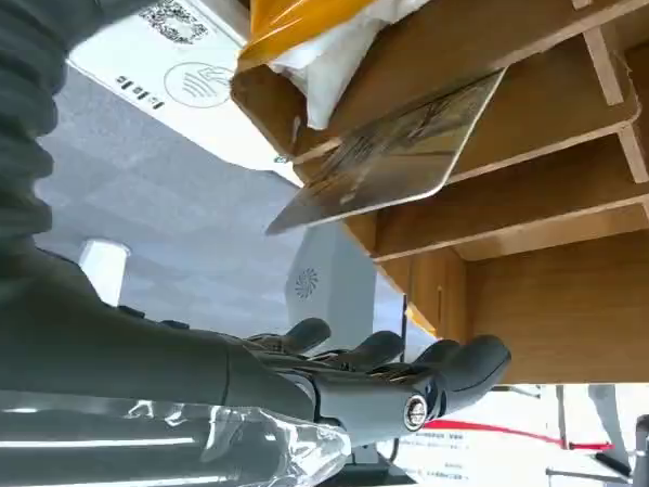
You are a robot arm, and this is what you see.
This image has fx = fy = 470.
Give the pixel coordinates of a shiny gold card. Answer: (383, 155)
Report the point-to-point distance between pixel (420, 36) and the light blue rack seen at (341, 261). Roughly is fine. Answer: The camera can't see the light blue rack from here.
